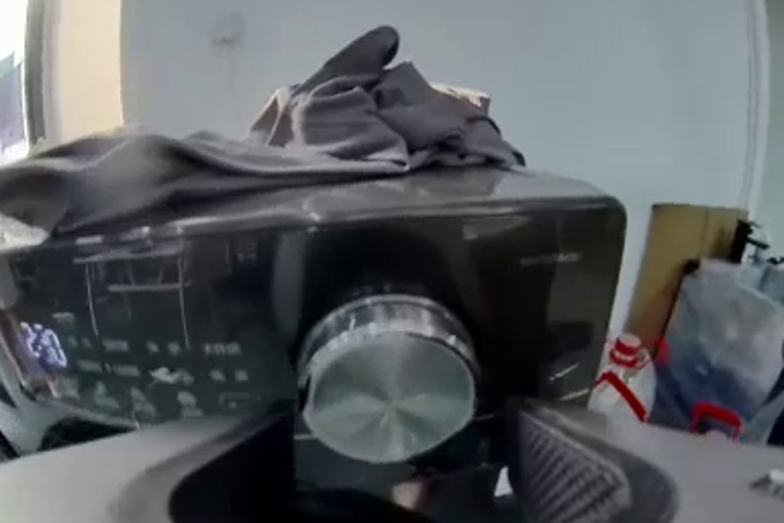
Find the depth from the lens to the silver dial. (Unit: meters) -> 0.081
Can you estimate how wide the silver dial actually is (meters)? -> 0.051
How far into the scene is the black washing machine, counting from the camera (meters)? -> 0.084
